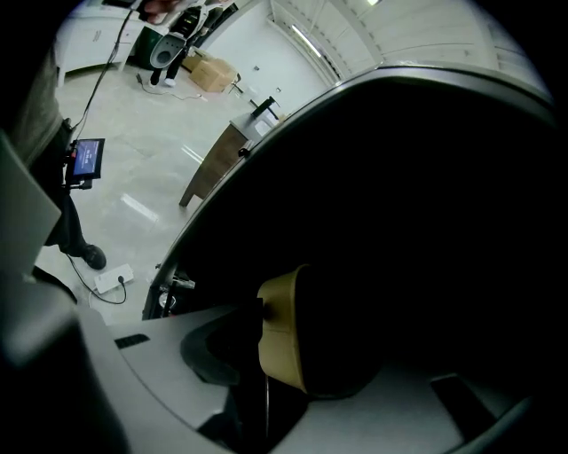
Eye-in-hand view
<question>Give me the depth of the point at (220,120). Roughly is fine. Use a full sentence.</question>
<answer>From the look of it, the point at (220,120) is 1796mm from the camera.</answer>
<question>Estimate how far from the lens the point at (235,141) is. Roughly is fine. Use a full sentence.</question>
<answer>The point at (235,141) has a depth from the camera of 571mm.</answer>
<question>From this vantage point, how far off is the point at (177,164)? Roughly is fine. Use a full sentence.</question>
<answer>Along the camera's viewing axis, the point at (177,164) is 1020mm out.</answer>
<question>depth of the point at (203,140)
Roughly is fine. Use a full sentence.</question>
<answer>Along the camera's viewing axis, the point at (203,140) is 1381mm out.</answer>
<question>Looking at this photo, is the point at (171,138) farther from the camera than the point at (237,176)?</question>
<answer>yep</answer>
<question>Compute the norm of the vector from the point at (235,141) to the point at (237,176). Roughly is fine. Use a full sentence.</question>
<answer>The actual distance between the point at (235,141) and the point at (237,176) is close to 676mm.</answer>
